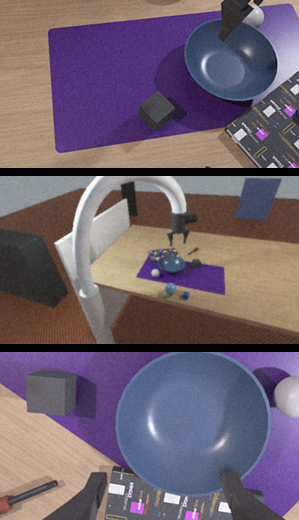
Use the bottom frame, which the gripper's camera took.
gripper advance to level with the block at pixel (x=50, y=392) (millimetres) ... 121
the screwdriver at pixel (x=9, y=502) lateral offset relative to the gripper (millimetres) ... left 182
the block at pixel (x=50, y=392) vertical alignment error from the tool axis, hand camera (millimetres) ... up 21
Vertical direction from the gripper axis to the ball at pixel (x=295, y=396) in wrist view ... up
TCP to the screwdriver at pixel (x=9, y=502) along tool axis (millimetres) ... 139
